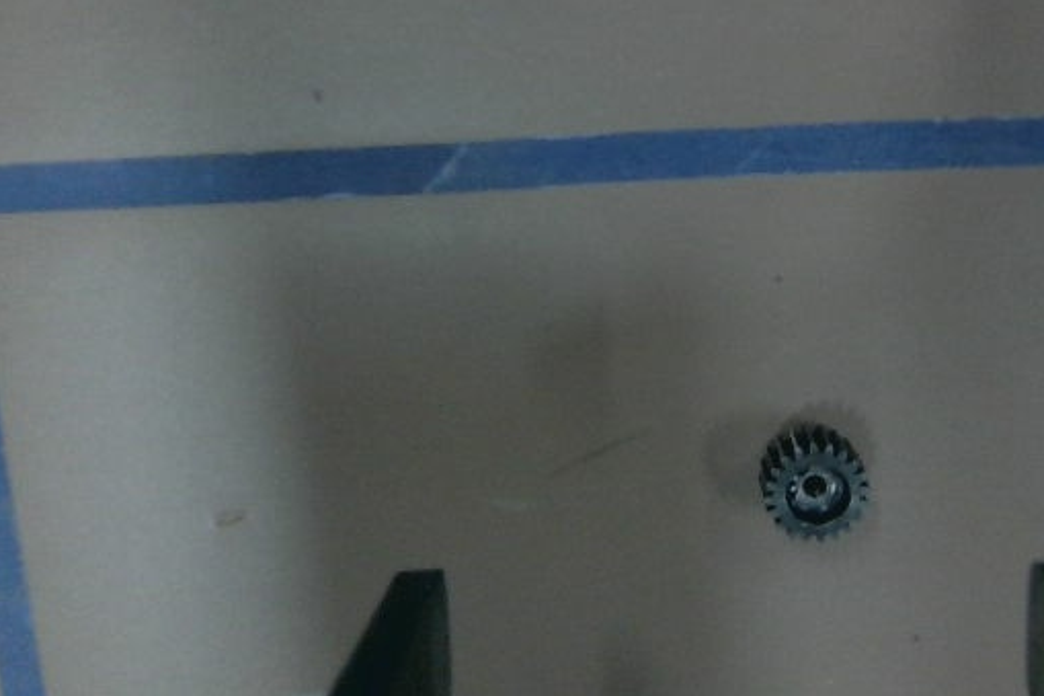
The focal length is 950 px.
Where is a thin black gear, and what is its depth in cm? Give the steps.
Pixel: (813, 475)
Opposite edges: (787, 432), (838, 533)
Apparent span = sqrt((838 - 787)^2 + (533 - 432)^2) = 113 px
True span ≈ 2.4 cm
Depth = focal length * true span / apparent span = 950 * 2.4 / 113 = 20.2 cm
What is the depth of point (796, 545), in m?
0.206
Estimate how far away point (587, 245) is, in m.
0.195
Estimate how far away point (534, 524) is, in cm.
20.5
